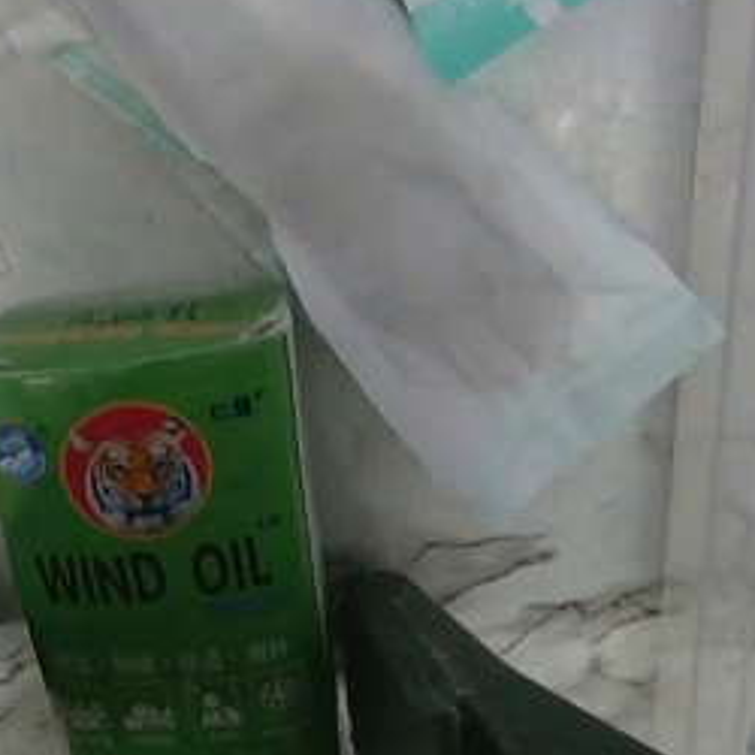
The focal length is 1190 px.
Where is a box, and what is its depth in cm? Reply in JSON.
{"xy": [137, 427], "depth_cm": 12.0}
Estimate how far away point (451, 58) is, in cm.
11.9
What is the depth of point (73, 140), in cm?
12.6
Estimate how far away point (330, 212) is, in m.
0.127
